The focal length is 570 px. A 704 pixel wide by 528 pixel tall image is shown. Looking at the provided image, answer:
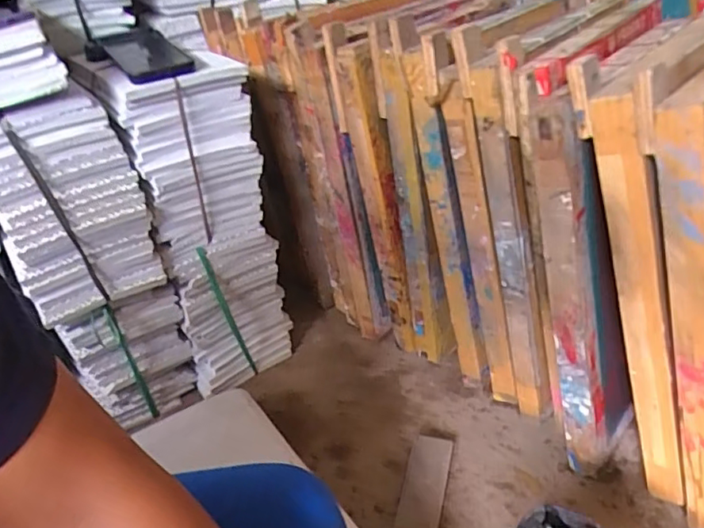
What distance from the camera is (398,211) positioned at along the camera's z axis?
0.780m

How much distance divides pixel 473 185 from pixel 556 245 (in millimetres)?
141

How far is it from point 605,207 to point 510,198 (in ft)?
0.360

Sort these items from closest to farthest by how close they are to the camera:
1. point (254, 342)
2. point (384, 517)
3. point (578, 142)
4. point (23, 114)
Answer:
point (578, 142), point (23, 114), point (384, 517), point (254, 342)

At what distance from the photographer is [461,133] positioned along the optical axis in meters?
0.647

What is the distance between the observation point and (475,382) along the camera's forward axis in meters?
0.837

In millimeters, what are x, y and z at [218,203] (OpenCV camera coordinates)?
(-177, -80, 757)

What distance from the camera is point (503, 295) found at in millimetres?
698

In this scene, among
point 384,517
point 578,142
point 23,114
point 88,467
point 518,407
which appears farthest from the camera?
point 518,407

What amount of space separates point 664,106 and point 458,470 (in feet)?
1.592

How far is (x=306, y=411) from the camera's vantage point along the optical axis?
827 mm

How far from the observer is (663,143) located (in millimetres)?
470

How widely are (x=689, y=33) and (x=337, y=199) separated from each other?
0.461 meters

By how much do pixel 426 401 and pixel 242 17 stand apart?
0.607 m

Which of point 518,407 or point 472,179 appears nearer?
point 472,179

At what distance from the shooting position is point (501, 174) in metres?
0.624

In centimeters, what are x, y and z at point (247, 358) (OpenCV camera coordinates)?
(-15.9, 14.5, 87.2)

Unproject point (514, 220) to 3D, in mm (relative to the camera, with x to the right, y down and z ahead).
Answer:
(182, -48, 640)

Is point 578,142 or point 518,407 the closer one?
point 578,142

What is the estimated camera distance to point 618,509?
0.668 metres

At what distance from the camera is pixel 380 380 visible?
86.5 centimetres

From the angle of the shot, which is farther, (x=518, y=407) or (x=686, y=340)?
(x=518, y=407)

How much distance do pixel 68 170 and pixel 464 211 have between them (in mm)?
457
